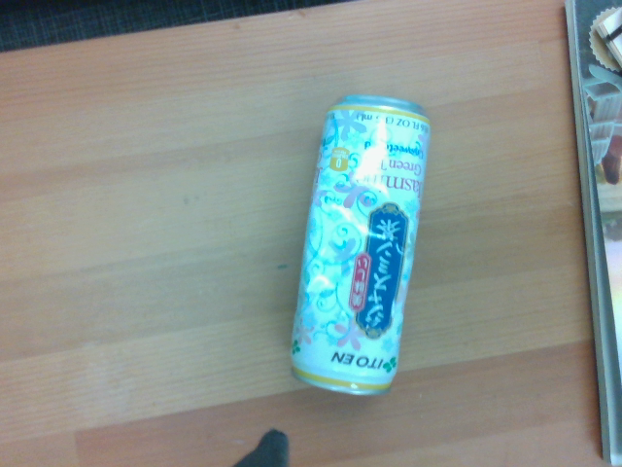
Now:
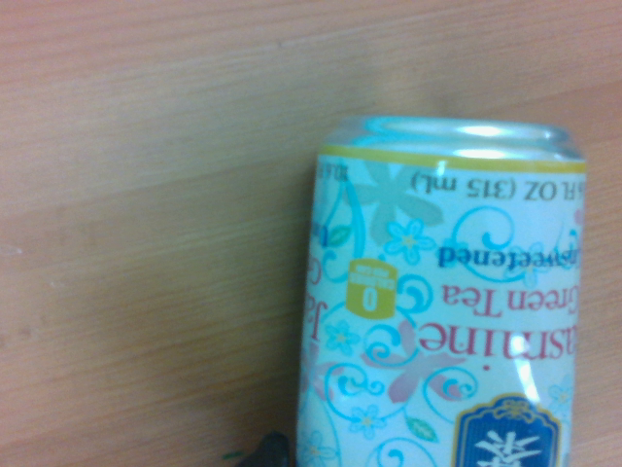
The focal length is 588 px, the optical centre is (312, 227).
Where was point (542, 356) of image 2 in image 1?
[401, 188]
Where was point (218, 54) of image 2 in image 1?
[287, 82]
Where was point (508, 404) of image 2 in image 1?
[388, 206]
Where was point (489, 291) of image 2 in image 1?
[382, 159]
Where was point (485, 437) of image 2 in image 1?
[379, 222]
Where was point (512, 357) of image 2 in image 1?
[390, 187]
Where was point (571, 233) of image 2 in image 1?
[416, 142]
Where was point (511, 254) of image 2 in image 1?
[391, 145]
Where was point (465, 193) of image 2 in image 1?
[375, 120]
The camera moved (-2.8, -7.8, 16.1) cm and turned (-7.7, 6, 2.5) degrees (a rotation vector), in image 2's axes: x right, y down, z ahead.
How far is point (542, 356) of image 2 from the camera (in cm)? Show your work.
Same point in image 1: (401, 188)
Lens distortion: small
Corrected for the turn = (401, 188) rotated by (7.7, -6, -2.5) degrees = (336, 106)
Disparity in y = 106 − 356 = -250 px
Pixels from centre = 106 − 227 = -121 px
Depth = (focal length × move down − pixels from centre × move ahead) ÷ disparity = (588 × (-7.8) − (-121) × 16.1) ÷ (-250) = (-4586.4 − (-1948.1)) ÷ (-250) = -2638.3 ÷ (-250) = 10.6 cm
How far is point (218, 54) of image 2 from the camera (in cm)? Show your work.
Same point in image 1: (287, 82)
Lens distortion: small
Corrected for the turn = (287, 82) rotated by (7.7, -6, -2.5) degrees = (214, -5)
Disparity in y = -5 − 54 = -59 px
Pixels from centre = -5 − 227 = -232 px
Depth = (focal length × move down − pixels from centre × move ahead) ÷ disparity = (588 × (-7.8) − (-232) × 16.1) ÷ (-59) = (-4586.4 − (-3735.2)) ÷ (-59) = -851.2 ÷ (-59) = 14.4 cm
